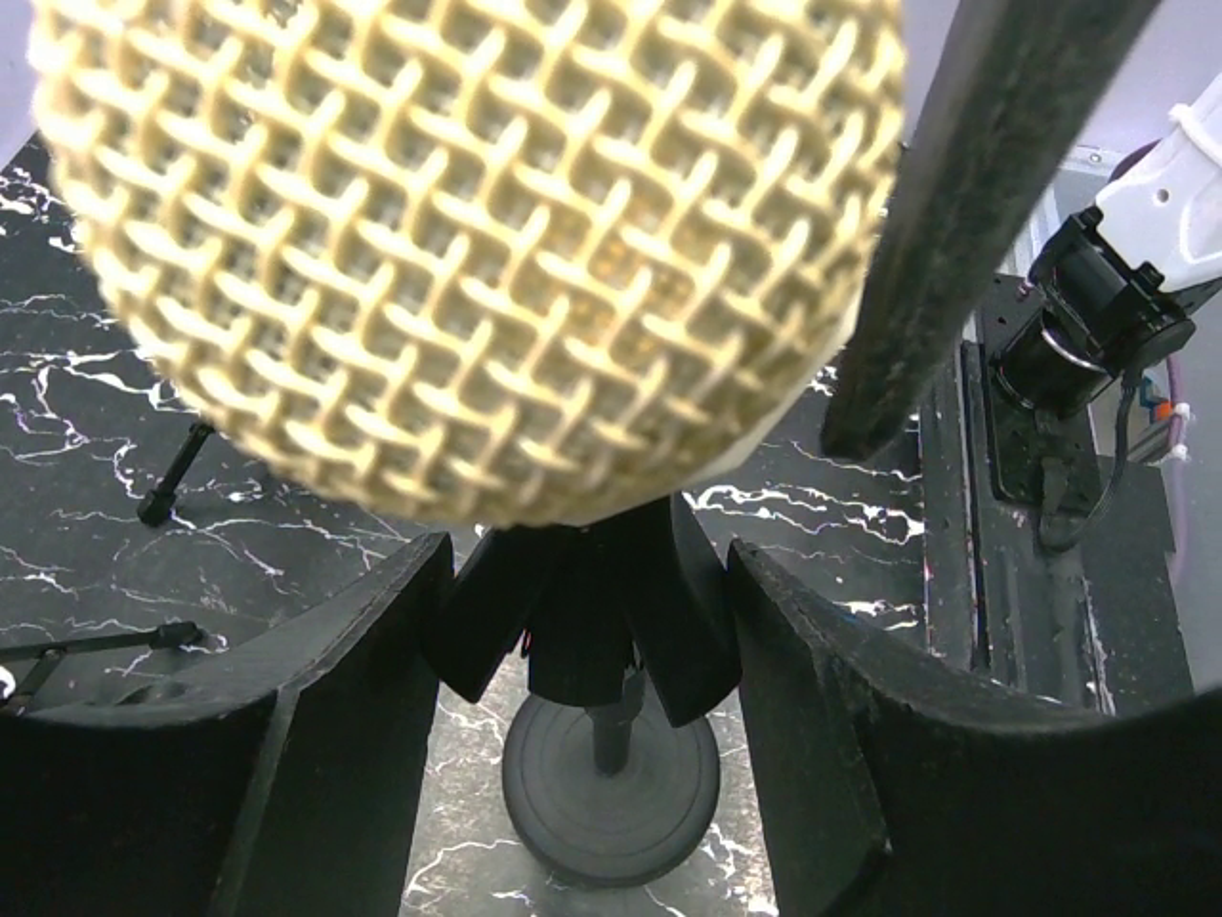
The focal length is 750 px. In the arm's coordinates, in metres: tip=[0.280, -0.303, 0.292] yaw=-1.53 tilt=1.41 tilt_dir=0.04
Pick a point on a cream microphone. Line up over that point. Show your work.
Cream microphone: at (499, 262)
Going straight down, the gripper lands at: (559, 773)
Error right in the image ≈ -0.012 m
Error up in the image ≈ -0.018 m, ignoring height (the point only appears above the landing spot because of the viewpoint)
Image right, in the arm's axes = (cos(yaw), sin(yaw)) = (cos(-1.53), sin(-1.53)) = (0.041, -0.999)
Image up, in the arm's axes = (-sin(yaw), cos(yaw)) = (0.999, 0.041)
Move = error right * image right + error up * image up = -0.012 * (0.041, -0.999) + (-0.018) * (0.999, 0.041) = (-0.018, 0.011) m
Goal = tip + move = (0.280, -0.303) + (-0.018, 0.011) = (0.262, -0.292) m
Length of the move = sqrt((-0.018)^2 + 0.011^2) = 0.021 m
Already lined up (within 0.02 m)? 0.021 >= 0.02, so no
